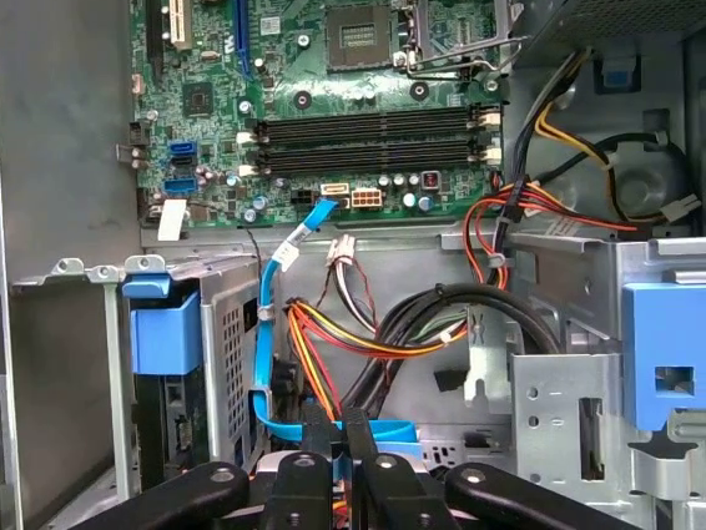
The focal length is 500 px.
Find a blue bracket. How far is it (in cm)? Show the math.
Location: (662, 312)
Edge pixels: (664, 283), (664, 424)
Size in pixels = 424 - 283 = 141 px
Real size ≈ 4.5 cm
Distance = focal length · real size / size in pixels = 500 · 4.5 / 141 = 16.0 cm
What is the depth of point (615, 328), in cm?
16.6
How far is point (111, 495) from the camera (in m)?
0.242
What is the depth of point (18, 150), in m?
0.241
